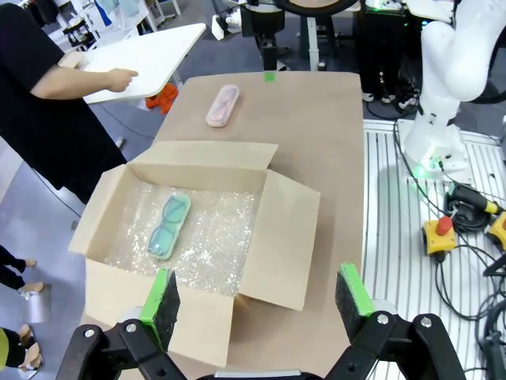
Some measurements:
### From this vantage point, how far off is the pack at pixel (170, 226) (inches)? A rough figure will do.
24

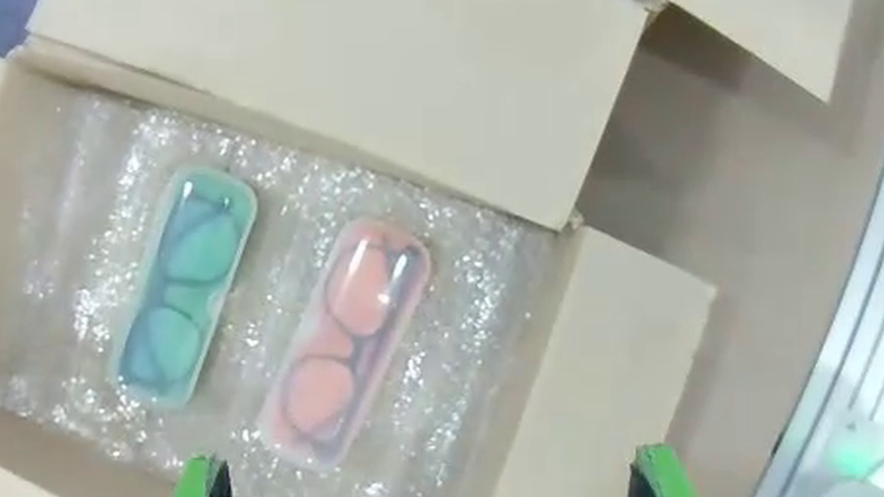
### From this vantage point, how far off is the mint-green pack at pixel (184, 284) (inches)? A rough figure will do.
18

